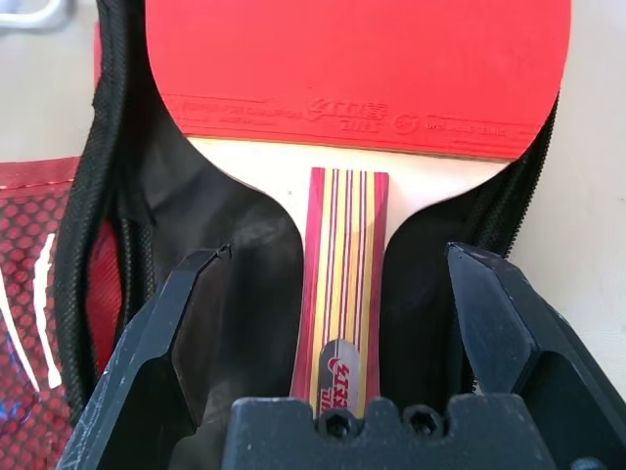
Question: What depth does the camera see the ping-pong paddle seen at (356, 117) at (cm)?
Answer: 11.7 cm

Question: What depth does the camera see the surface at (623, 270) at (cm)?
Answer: 13.5 cm

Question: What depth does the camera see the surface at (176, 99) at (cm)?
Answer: 11.6 cm

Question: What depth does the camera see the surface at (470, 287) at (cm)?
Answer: 10.6 cm

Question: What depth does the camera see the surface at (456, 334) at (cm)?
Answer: 12.4 cm

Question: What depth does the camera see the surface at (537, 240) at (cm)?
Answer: 13.8 cm

